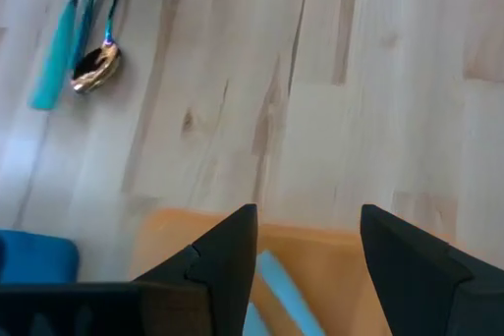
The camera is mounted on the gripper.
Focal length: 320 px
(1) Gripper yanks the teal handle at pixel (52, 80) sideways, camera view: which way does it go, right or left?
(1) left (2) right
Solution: 2
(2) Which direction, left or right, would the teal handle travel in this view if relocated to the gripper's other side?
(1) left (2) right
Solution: 2
